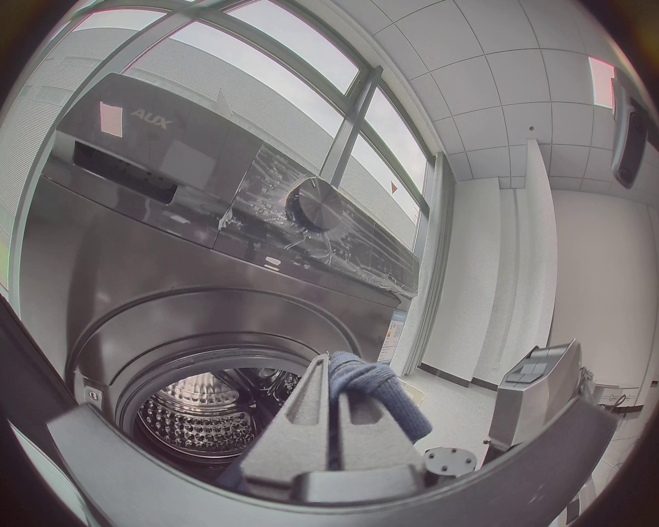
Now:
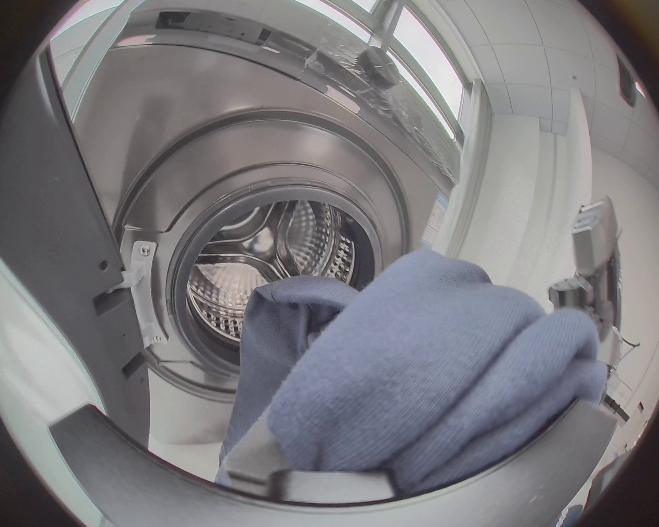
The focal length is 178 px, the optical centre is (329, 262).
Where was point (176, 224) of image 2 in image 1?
[115, 381]
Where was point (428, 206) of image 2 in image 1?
[380, 331]
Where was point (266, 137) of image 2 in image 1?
[185, 312]
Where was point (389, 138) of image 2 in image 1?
[328, 286]
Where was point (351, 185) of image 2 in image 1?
[285, 341]
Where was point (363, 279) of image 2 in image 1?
hidden
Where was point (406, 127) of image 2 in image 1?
[349, 268]
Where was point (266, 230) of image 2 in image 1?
hidden
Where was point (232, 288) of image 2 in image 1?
[186, 388]
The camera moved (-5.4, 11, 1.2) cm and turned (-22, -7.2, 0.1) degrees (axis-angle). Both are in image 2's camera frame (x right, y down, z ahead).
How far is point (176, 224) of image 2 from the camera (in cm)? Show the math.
In image 1: (115, 381)
Lens distortion: too large to triangulate
Depth ≈ 13.2 cm
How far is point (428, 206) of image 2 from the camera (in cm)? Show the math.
In image 1: (380, 331)
Lens distortion: too large to triangulate
Depth ≈ 30.0 cm
